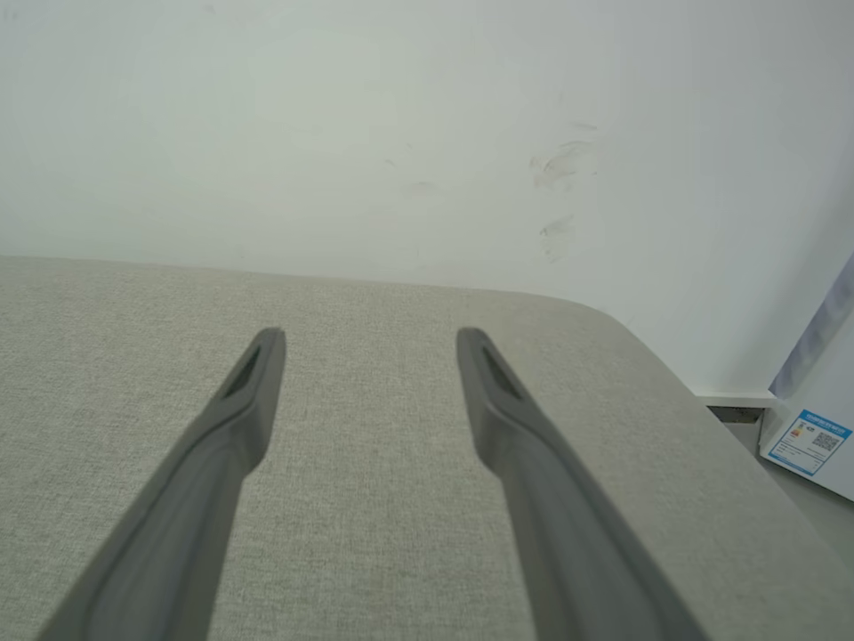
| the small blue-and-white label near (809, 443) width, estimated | 10 centimetres |
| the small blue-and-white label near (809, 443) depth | 66 centimetres |
